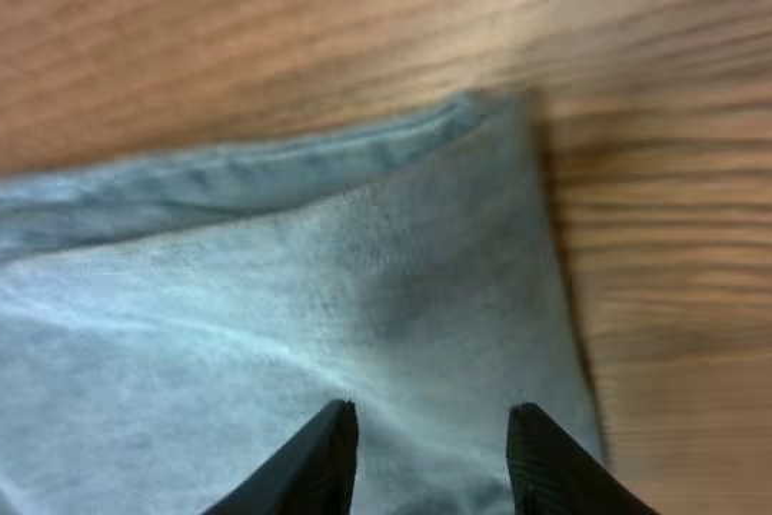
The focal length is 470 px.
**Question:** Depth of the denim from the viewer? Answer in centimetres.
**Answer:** 16.5 cm

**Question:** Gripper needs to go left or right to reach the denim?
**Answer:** left

